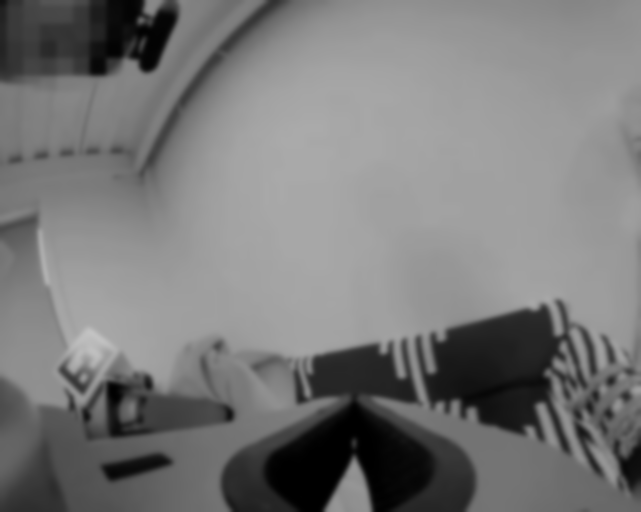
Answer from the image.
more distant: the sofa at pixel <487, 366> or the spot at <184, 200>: the spot at <184, 200>
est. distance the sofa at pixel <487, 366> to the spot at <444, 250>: 495 millimeters
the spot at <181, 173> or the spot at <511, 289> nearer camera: the spot at <511, 289>
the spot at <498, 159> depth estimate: 580 millimeters
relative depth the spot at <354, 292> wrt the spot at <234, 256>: -380 millimeters
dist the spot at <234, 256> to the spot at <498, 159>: 1420 millimeters
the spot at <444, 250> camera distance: 716 millimeters
